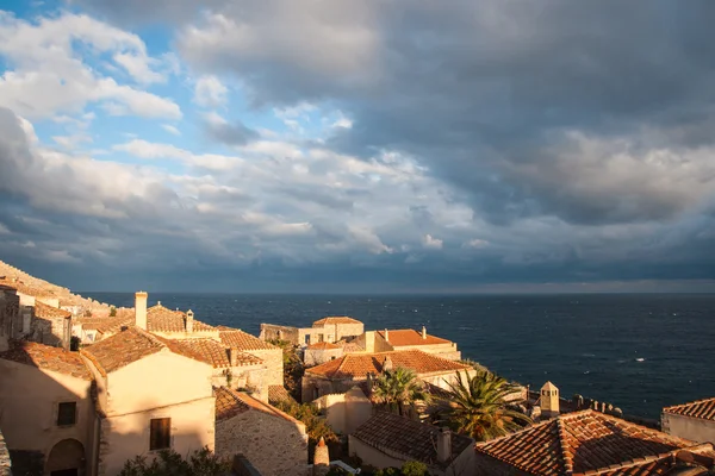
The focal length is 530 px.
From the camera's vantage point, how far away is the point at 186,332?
32781 millimetres

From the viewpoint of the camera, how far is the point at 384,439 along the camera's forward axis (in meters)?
25.2

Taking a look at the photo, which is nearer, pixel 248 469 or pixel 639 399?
pixel 248 469

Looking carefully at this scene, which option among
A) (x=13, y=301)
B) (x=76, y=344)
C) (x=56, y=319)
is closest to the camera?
(x=13, y=301)

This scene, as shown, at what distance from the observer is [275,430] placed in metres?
20.6

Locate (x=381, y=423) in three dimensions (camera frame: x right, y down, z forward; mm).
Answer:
(1250, 9482, 26875)

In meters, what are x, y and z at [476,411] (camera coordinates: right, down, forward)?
(5.76, 8.43, 25.53)

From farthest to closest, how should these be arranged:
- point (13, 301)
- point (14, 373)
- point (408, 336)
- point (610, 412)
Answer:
1. point (408, 336)
2. point (610, 412)
3. point (13, 301)
4. point (14, 373)

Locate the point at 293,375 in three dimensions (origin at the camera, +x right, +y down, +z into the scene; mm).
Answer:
(-5462, 11793, 45000)

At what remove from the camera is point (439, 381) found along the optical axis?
40906 millimetres

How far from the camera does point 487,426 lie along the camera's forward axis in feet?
84.7

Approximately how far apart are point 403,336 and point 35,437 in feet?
161

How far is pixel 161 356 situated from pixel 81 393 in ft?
9.34

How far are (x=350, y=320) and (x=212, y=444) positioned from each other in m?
58.3

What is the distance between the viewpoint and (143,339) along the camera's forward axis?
1812 cm

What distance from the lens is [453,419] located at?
25.9 metres

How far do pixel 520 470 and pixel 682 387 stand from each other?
75803mm

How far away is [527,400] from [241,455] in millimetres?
36544

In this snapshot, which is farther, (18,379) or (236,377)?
(236,377)

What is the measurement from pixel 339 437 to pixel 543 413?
1673cm

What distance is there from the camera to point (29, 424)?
15.6 metres

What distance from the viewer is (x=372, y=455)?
82.8ft

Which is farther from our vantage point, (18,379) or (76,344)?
(76,344)
